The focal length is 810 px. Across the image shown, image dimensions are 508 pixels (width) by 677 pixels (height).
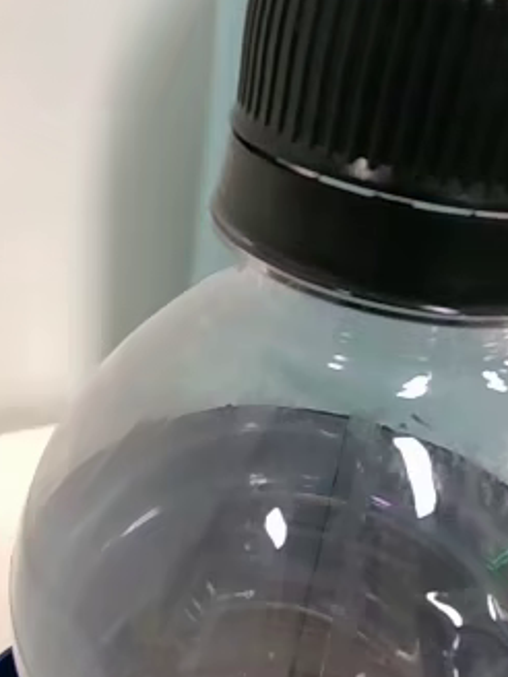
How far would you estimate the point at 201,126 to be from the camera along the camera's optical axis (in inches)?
12.81

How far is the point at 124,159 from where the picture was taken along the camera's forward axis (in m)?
0.318

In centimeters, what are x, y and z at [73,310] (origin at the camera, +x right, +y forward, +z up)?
(-7.4, 34.0, 1.1)

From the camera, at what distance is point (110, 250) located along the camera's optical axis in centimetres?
33.4

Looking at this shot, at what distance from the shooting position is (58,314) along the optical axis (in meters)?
0.338

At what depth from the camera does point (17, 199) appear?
0.307m

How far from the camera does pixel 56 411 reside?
1.185 feet

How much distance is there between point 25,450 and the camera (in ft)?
1.129

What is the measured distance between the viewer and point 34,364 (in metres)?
0.344

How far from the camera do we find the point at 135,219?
332 mm

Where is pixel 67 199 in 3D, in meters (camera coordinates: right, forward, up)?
(-0.071, 0.315, 0.053)
